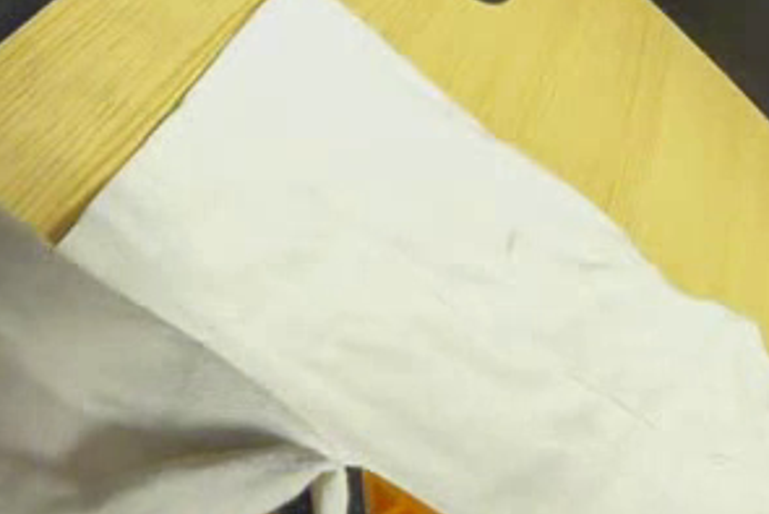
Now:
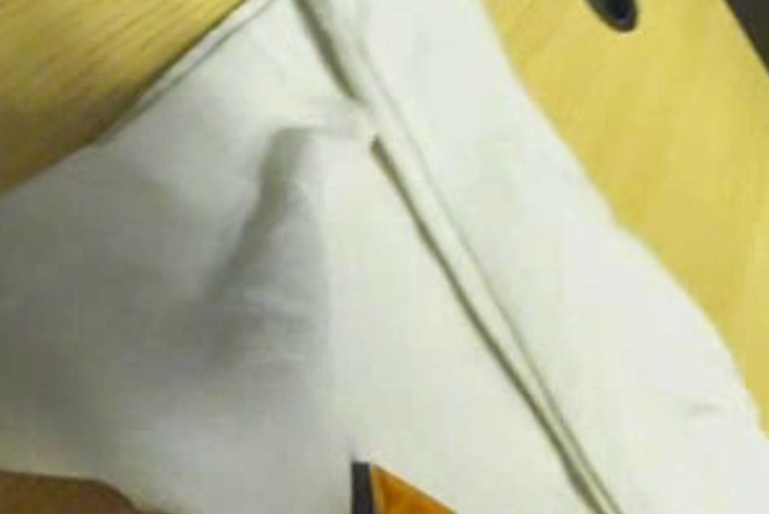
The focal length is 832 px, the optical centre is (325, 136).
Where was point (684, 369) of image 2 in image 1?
[575, 235]
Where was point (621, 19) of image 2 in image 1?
out of view
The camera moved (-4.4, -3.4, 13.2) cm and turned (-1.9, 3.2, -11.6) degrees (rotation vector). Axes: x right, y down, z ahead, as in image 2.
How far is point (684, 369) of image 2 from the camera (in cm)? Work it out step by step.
Match in image 1: (575, 235)
Lens distortion: too large to triangulate
Depth ≈ 28.3 cm
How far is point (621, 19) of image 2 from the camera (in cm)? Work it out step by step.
Match in image 1: out of view, so can't triangulate
Depth ≈ 38.8 cm
